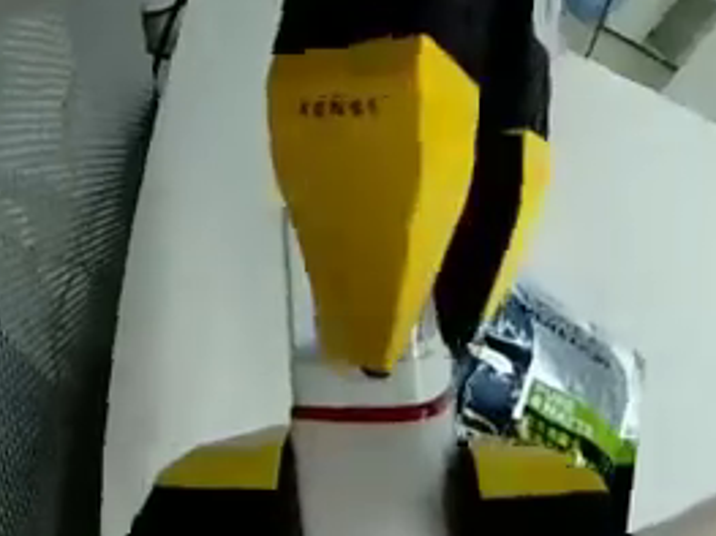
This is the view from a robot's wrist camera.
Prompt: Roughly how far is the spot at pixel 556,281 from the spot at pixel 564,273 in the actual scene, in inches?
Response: Straight line: 0.5 inches.

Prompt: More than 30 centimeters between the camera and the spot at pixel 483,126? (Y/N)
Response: N

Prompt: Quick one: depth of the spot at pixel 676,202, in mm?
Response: Roughly 471 millimeters.

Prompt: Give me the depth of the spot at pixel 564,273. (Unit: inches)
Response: 13.2 inches from the camera.

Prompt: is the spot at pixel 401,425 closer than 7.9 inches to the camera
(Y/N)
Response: Y

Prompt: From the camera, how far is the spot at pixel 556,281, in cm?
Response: It's about 32.7 centimeters away.

